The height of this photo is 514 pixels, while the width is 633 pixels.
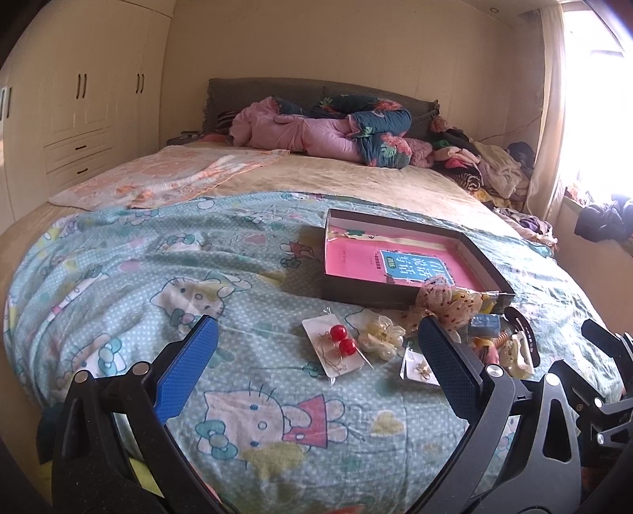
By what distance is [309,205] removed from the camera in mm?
568

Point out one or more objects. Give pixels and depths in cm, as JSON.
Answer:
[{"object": "dotted fabric bow", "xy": [451, 296], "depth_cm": 25.6}, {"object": "teal cartoon-cat quilt", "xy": [139, 269], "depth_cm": 27.8}, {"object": "shallow dark box", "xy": [358, 292], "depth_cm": 28.1}]

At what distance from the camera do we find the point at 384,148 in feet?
4.05

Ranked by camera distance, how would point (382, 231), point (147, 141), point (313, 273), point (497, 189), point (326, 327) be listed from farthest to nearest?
point (147, 141)
point (497, 189)
point (382, 231)
point (313, 273)
point (326, 327)

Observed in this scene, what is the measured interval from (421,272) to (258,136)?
137.8 centimetres

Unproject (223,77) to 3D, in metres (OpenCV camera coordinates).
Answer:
(-0.932, -1.768, 1.875)

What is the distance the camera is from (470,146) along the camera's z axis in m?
1.58

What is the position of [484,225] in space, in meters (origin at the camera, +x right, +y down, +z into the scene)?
(0.580, -0.090, 0.689)

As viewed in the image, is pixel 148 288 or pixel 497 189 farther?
pixel 497 189

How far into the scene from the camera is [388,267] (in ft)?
1.22

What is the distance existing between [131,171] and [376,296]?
1090 millimetres

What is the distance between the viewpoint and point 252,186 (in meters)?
0.65

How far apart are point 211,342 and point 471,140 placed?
7.873ft

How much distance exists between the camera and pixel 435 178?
127.4cm

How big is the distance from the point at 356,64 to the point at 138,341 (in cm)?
251.9

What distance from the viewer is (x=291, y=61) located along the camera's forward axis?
179.9 cm

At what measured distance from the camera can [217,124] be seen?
5.916 ft

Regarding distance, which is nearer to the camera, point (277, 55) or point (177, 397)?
point (177, 397)
